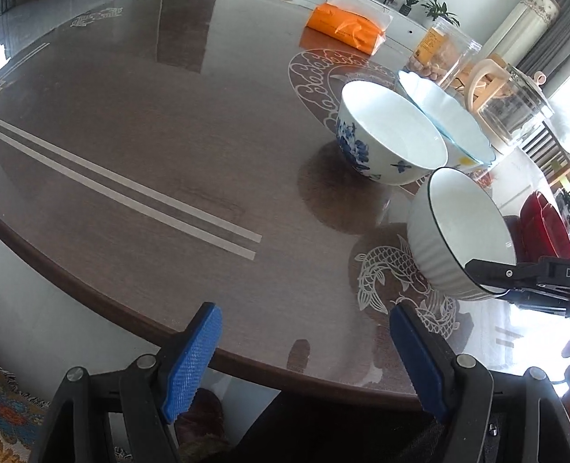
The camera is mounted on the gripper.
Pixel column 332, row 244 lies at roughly 0.194 m from the camera.
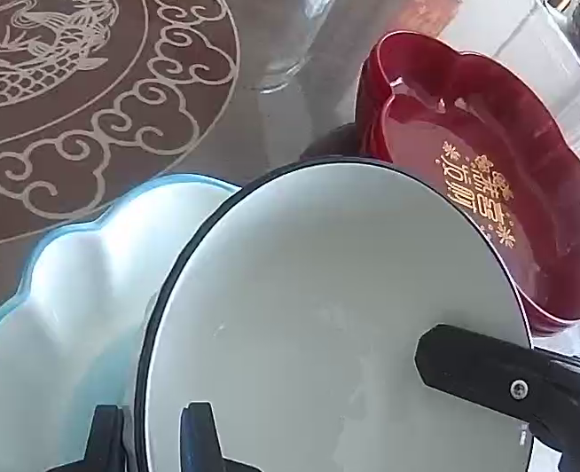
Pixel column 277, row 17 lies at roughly 0.347 m from the camera.
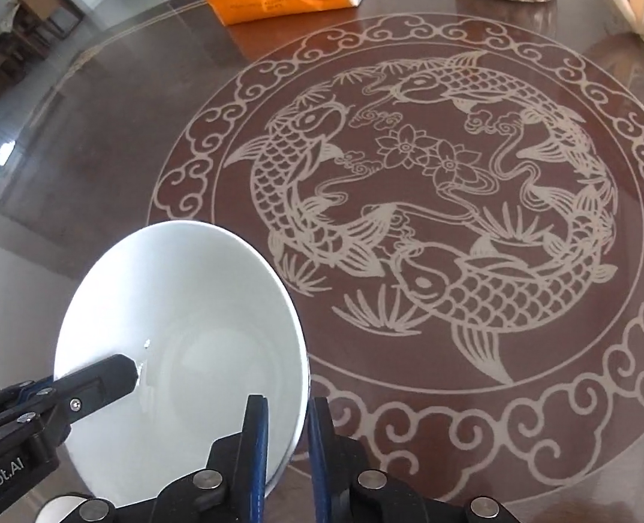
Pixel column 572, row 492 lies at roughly 0.107 m from the camera.
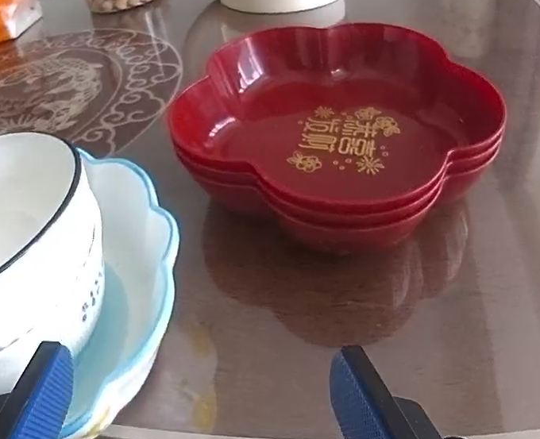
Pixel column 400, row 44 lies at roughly 0.300 m from the camera.
